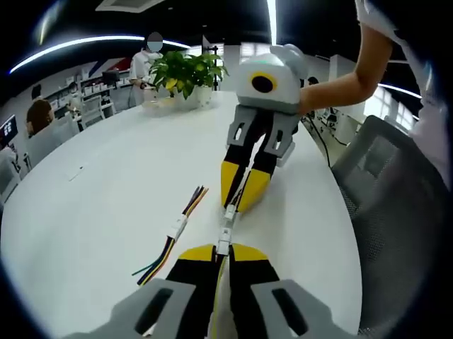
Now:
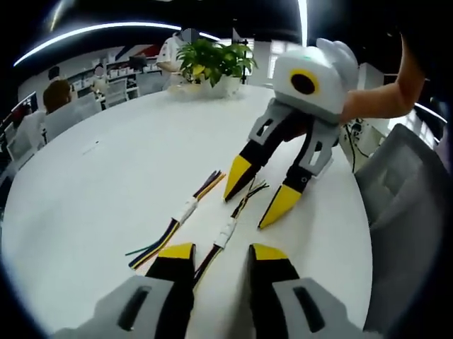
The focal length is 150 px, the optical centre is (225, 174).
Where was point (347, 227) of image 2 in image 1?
[327, 221]
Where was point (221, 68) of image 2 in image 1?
[193, 78]
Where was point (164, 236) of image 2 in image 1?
[164, 253]
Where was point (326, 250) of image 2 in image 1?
[310, 244]
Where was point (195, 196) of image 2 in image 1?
[184, 213]
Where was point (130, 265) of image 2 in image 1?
[139, 283]
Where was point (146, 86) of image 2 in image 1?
[120, 101]
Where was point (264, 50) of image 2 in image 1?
[234, 54]
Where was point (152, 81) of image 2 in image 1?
[125, 96]
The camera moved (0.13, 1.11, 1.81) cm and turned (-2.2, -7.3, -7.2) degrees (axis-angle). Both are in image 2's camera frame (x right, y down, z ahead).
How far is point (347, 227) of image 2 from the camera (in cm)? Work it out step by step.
Match in image 1: (327, 221)
Lens distortion: too large to triangulate
Depth ~ 13.8 cm
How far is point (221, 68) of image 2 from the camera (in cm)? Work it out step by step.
Match in image 1: (193, 78)
Lens distortion: too large to triangulate
Depth ~ 54.9 cm
